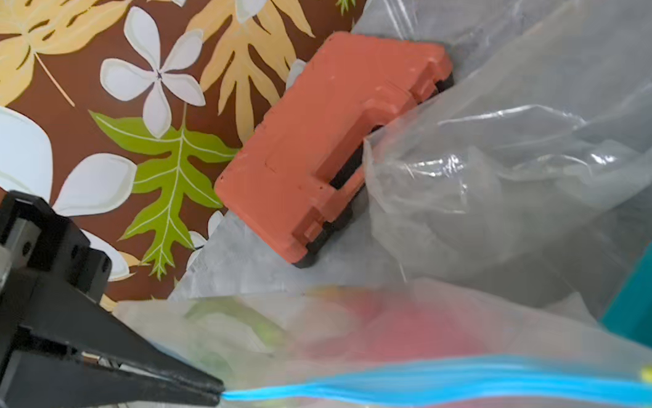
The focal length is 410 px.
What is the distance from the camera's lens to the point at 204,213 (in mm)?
642

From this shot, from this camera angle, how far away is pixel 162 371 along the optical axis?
0.147m

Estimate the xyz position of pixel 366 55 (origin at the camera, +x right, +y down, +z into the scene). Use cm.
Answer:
(4.2, -16.2, 53.5)

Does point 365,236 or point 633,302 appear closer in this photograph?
point 633,302

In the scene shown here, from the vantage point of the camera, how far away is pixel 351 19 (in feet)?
2.491

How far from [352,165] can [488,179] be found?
0.223m

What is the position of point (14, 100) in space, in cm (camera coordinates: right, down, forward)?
(-34.7, -10.9, 41.6)

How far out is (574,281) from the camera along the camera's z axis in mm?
358

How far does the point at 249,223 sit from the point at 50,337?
0.366m

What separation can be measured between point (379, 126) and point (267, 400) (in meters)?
0.394

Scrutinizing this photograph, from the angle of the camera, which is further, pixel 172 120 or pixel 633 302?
pixel 172 120

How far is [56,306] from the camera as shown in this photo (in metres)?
0.133

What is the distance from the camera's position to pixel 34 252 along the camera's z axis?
0.152 metres

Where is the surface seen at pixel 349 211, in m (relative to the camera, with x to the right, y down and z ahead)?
(0.022, 0.010, 0.477)

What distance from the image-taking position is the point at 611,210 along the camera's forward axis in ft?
1.228

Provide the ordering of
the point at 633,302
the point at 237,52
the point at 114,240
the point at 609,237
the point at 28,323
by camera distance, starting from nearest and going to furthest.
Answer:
1. the point at 28,323
2. the point at 633,302
3. the point at 609,237
4. the point at 114,240
5. the point at 237,52

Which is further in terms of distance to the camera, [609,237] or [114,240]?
[114,240]

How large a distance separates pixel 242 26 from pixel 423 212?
43.7cm

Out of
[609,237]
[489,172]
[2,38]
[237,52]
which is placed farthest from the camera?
[237,52]

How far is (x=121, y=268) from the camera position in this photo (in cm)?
55.9

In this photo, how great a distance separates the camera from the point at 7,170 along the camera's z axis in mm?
424

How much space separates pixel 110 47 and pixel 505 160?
0.442 m

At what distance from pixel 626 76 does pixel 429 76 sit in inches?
8.88
